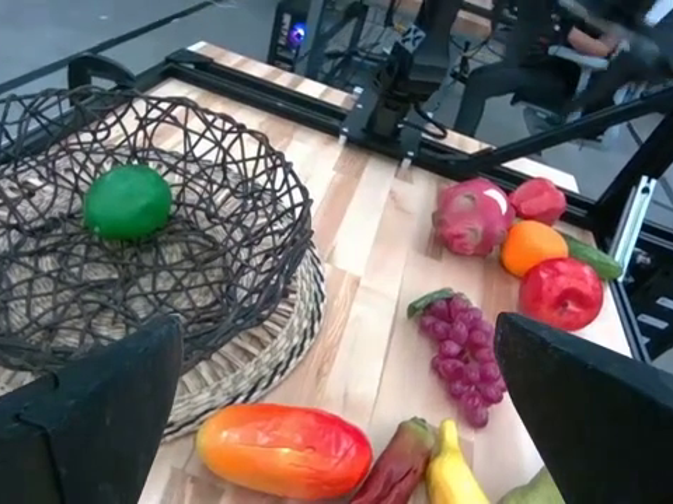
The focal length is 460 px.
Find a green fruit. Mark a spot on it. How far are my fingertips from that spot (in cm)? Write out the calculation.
Where the fingertips would meet: pixel (339, 336), depth ≈ 11.0 cm
Green fruit: pixel (129, 193), depth ≈ 41.2 cm
Forward = object depth − fingertip depth = 41.2 − 11.0 = 30.2 cm
Right of the fingertips ≈ -16.3 cm
Down from the fingertips ≈ -7.6 cm
Distance = √(forward² + right² + down²) = √(30.2² + (-16.3)² + (-7.6)²) = 35.1 cm
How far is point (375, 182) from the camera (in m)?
0.653
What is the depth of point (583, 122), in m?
0.604
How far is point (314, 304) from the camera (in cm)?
44.9
